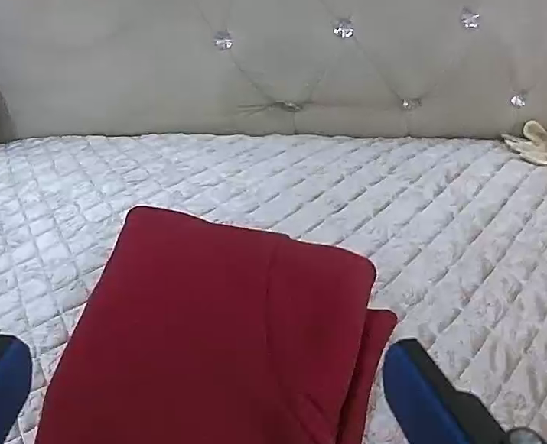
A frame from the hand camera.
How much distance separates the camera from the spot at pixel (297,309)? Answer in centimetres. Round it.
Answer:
Close to 28 cm.
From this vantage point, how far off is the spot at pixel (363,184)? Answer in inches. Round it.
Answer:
I'd estimate 20 in.
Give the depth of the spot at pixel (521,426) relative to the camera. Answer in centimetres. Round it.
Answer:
Roughly 26 cm.
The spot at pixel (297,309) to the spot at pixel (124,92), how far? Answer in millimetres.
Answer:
They're about 493 mm apart.
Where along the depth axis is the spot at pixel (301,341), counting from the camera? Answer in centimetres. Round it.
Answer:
That's 27 cm.
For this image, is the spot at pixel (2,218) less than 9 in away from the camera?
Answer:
no
